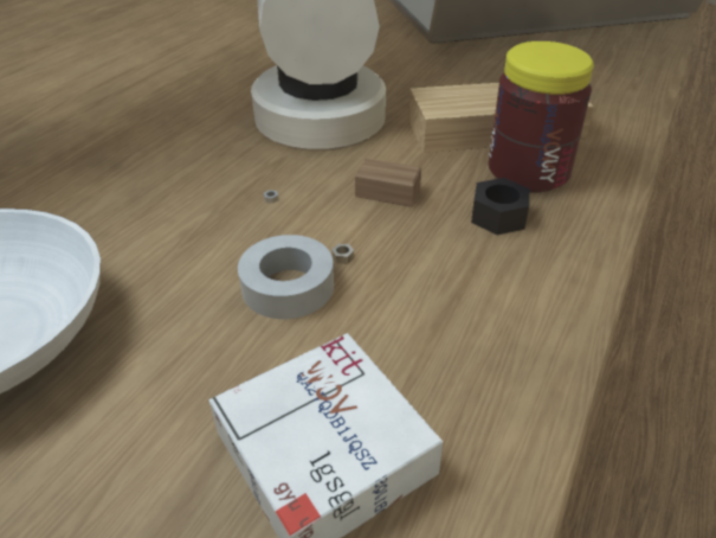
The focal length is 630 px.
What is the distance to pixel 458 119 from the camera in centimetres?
50.6

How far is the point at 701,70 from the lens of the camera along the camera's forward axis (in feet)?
7.934

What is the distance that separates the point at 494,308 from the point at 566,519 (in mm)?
810

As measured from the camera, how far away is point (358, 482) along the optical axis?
0.868 ft

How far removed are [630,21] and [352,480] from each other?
0.709 m

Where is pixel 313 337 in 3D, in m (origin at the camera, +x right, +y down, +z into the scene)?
(-0.026, 0.039, 0.366)

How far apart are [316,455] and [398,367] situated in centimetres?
8.7

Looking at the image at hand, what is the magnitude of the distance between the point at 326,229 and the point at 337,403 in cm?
17.4

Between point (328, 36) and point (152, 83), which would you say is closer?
point (328, 36)

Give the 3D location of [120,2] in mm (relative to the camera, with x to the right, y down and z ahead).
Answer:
(-293, -329, 799)

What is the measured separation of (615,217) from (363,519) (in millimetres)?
295

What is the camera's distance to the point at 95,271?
0.351 metres

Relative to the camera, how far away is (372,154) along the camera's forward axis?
1.708 ft

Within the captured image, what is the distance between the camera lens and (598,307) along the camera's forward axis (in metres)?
0.380

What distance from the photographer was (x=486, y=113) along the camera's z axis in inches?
20.04

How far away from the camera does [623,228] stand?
1.446ft

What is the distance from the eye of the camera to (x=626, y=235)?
0.435 metres

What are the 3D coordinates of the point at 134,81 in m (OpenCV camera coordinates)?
(-0.217, -0.182, 0.628)

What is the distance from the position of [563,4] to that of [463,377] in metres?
0.540
